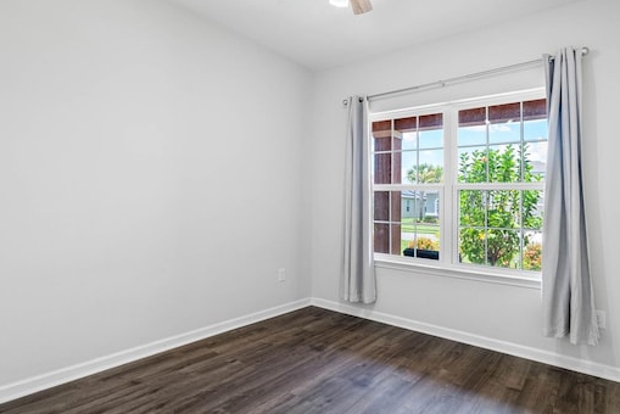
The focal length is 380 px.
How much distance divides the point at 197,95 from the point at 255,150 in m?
0.77

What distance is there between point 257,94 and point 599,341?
3428mm

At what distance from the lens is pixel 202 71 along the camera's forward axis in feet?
10.5

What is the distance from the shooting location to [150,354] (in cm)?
292

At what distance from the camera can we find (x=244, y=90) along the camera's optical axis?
11.7 ft

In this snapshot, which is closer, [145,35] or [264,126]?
[145,35]

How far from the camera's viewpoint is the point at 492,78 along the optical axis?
306cm

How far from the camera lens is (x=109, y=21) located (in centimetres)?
260

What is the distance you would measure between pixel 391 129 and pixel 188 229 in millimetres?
2185

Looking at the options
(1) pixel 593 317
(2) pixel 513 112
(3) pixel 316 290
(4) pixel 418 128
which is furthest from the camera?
(3) pixel 316 290

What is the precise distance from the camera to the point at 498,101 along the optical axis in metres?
3.11

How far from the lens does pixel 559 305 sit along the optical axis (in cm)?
266

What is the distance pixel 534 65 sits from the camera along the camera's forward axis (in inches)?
112

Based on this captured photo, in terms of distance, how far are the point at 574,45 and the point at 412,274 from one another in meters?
2.27

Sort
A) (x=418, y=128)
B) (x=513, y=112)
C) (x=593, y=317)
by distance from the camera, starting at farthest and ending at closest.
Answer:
1. (x=418, y=128)
2. (x=513, y=112)
3. (x=593, y=317)

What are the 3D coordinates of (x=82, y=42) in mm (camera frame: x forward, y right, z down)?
(2478, -1486, -1083)

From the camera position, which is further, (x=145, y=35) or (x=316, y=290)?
(x=316, y=290)

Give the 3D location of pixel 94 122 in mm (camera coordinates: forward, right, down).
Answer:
(2564, -1440, -572)

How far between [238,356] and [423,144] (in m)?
2.47

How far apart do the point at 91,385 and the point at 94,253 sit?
0.81 metres

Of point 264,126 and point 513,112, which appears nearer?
point 513,112

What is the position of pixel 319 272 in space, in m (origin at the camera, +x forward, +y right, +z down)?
(4.28, 0.12, 0.72)

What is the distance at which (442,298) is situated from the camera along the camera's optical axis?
3382 mm
